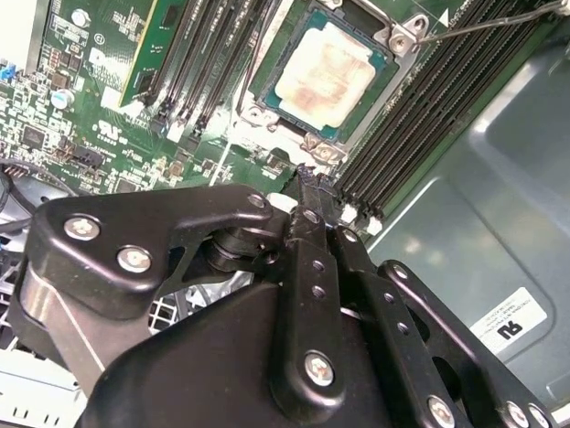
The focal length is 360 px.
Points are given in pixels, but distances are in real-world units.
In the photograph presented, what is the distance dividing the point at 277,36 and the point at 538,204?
0.478 ft

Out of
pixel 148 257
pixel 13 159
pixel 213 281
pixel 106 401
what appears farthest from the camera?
pixel 13 159

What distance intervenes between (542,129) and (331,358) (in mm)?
174

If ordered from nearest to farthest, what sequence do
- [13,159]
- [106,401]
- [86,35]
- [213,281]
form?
[106,401] < [213,281] < [86,35] < [13,159]

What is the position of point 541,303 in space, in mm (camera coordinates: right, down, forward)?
(99, 34, 139)

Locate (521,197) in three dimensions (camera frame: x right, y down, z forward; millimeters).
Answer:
(109, -8, 167)

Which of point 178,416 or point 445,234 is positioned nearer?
point 178,416

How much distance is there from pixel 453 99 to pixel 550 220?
0.088 m

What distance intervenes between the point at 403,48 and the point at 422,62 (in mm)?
15

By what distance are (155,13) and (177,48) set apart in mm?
33

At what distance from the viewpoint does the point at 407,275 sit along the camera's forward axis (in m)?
0.119

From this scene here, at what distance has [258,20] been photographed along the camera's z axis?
0.589ft

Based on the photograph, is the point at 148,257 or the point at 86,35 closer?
the point at 148,257

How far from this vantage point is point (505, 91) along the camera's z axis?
20.3 cm

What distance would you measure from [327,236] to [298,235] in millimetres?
26

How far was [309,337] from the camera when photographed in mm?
68

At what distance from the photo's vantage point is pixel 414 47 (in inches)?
7.35

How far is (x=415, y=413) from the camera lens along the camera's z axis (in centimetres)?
6.4

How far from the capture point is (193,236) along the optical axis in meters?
0.093

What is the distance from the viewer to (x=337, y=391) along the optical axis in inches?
2.37

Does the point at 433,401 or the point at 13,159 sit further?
the point at 13,159

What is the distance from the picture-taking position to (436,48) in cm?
19.0

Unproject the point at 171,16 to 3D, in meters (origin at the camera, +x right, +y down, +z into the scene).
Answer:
(-0.052, -0.091, 0.164)
